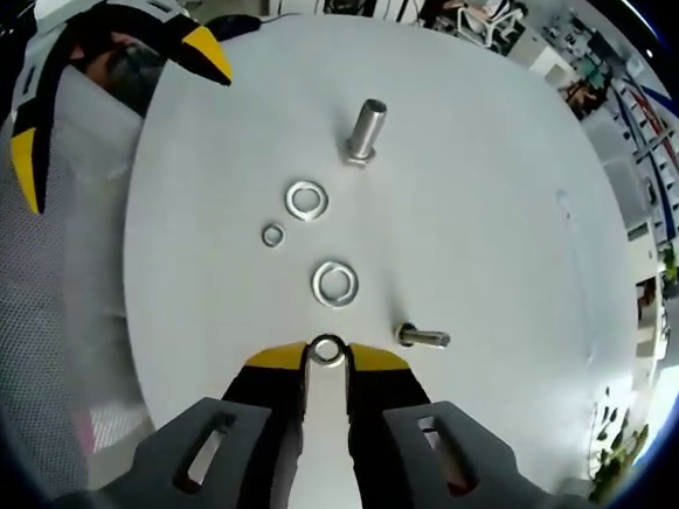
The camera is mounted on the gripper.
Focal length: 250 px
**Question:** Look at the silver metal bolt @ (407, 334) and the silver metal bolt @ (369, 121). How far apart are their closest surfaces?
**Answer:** 134 mm.

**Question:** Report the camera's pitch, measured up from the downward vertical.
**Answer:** 17°.

